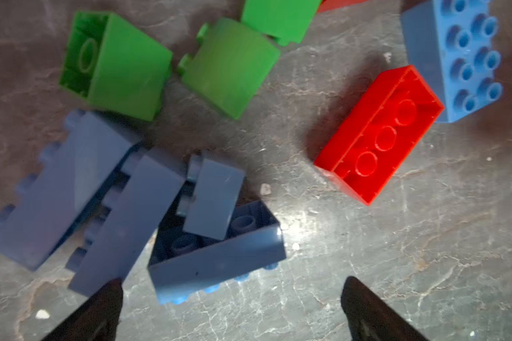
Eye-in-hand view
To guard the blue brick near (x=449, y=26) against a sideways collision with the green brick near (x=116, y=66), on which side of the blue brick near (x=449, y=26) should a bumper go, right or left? left
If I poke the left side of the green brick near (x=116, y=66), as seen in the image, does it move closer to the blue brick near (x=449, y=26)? yes
